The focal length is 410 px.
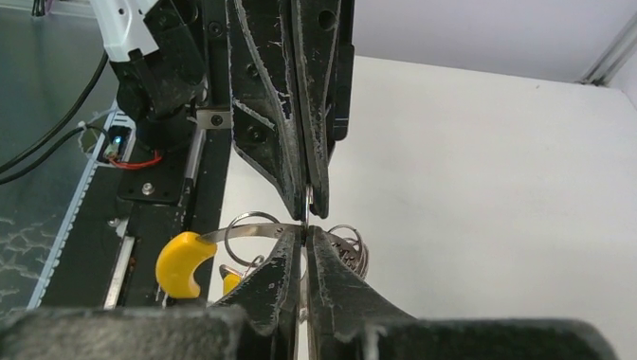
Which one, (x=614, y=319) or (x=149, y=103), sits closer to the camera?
(x=149, y=103)

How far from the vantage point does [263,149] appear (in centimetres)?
19.1

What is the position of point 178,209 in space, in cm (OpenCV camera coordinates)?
(-16.4, 3.5, 47.3)

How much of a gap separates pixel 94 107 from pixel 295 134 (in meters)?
0.502

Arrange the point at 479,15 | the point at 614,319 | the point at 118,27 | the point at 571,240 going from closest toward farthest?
the point at 118,27 → the point at 614,319 → the point at 571,240 → the point at 479,15

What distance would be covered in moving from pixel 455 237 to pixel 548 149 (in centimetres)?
25.6

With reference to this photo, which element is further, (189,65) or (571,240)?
(571,240)

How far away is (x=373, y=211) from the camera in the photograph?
0.519 metres

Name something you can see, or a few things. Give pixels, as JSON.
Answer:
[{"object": "yellow key", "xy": [180, 265]}]

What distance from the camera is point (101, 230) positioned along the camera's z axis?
439 millimetres

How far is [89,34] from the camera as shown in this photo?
0.638 metres

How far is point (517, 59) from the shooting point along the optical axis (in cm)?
80.4

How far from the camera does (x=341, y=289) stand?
88 mm

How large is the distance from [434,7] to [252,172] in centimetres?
45.5

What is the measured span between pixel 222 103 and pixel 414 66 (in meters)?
0.578

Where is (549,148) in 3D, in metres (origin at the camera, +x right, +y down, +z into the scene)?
(0.361, -0.049, 0.645)

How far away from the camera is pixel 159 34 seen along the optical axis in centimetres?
31.5

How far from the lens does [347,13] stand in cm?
20.0
